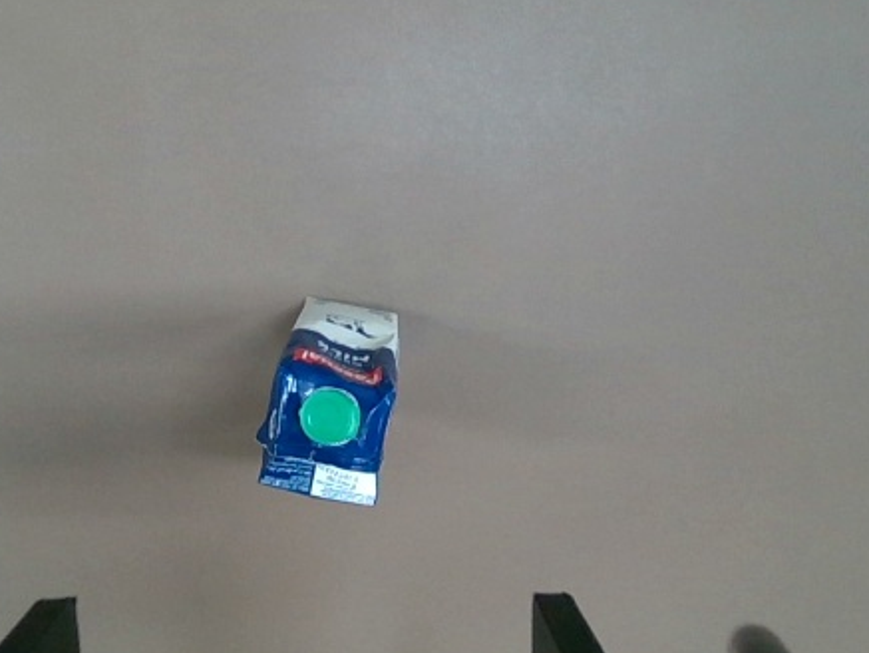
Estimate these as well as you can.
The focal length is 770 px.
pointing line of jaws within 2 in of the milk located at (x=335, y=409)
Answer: Yes
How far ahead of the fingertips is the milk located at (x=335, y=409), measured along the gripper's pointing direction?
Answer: 0.269 m
